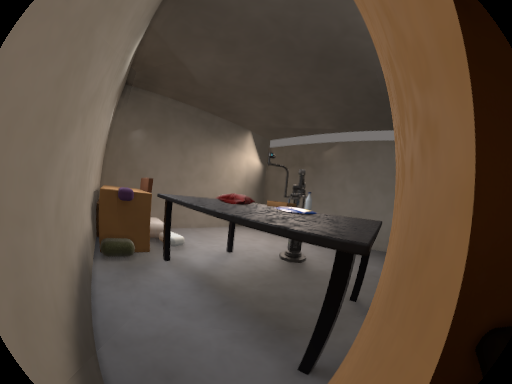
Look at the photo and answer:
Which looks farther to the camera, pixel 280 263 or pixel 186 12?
pixel 280 263

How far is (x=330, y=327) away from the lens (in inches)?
19.79

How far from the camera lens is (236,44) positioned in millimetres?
1550

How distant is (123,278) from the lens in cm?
108.2

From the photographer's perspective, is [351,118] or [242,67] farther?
[351,118]

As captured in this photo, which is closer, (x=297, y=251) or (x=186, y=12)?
(x=186, y=12)

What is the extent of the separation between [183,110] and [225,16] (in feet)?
7.693

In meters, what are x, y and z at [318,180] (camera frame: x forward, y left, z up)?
(4.000, -1.476, 0.272)

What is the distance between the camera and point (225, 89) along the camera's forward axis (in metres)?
2.611

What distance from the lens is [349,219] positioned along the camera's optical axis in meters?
1.188

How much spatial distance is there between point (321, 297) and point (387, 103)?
2928 millimetres

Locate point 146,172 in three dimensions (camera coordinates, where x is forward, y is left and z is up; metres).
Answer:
(2.753, 1.969, 0.351)

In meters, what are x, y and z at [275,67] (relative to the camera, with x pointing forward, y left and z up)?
(1.938, -0.259, 1.652)

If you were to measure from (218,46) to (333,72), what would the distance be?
1491 millimetres

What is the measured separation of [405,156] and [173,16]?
2.222 metres

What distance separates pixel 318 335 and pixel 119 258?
1.917 m

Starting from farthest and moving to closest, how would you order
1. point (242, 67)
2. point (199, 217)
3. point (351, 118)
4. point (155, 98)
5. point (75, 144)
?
point (199, 217), point (351, 118), point (155, 98), point (242, 67), point (75, 144)

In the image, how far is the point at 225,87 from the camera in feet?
8.359

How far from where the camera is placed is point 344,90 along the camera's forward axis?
6.968ft

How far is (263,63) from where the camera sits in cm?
188.2

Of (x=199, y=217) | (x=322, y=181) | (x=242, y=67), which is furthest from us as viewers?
(x=322, y=181)

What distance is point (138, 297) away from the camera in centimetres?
92.4

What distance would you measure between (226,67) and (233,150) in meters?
2.308
